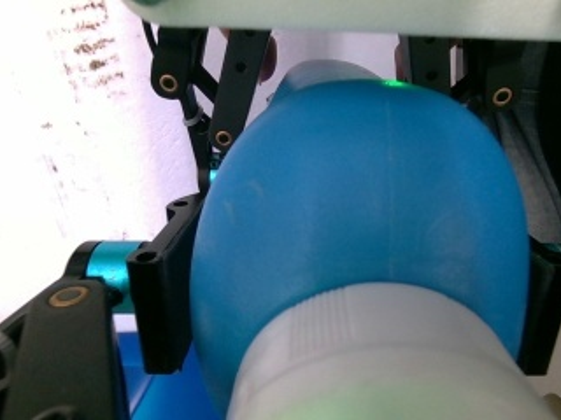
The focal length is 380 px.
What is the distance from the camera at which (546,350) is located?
0.302 feet

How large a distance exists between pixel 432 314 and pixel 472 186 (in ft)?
0.093

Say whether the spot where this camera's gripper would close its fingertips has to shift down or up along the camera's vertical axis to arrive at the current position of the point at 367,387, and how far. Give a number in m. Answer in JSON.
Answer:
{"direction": "down", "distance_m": 0.021}

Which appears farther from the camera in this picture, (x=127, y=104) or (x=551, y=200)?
(x=551, y=200)

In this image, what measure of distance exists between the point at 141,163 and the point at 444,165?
0.831 feet

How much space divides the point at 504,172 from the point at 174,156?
242 mm

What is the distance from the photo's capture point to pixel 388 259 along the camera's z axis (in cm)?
7.1

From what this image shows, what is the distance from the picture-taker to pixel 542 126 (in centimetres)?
33.2

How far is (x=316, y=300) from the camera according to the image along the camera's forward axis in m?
0.069

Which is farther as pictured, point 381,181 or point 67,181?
point 67,181

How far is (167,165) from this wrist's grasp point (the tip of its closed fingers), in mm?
203

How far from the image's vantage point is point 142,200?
0.974 feet

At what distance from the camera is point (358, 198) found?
0.072 m

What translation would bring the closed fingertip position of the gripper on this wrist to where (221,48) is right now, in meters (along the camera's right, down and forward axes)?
(-0.054, -0.110, 0.143)

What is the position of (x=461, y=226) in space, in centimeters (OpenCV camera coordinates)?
(3.5, 0.3, 7.2)

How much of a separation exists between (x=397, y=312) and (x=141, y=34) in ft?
0.846

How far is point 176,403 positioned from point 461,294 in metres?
0.249

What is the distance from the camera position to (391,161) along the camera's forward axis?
72mm

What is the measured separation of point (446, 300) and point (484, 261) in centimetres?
1.4

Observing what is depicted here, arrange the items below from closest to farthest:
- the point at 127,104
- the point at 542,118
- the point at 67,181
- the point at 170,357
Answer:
the point at 170,357 < the point at 127,104 < the point at 67,181 < the point at 542,118

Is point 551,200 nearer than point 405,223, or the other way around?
point 405,223

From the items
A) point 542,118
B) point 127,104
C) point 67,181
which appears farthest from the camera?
point 542,118

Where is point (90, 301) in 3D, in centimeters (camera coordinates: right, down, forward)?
(-3.8, 1.8, 7.8)

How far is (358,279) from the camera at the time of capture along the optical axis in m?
0.071

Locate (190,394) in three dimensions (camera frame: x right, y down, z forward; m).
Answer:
(-0.063, 0.130, 0.269)

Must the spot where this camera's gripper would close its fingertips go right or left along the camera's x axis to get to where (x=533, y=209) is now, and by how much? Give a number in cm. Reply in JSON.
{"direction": "right", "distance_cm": 22.5}

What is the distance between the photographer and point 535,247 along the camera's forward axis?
9.7 cm
